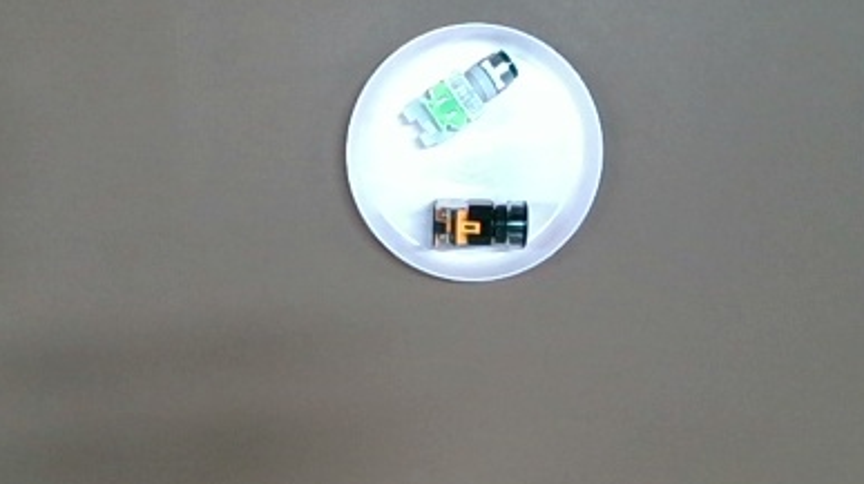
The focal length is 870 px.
(1) Would the white plate at x=380, y=157 turn out too wide for fingers spreading to 90 mm? Return a boolean.
Solution: true
(2) To be placed on the green-and-white component, does the orange switch have to go down or up in the frame?
Solution: up
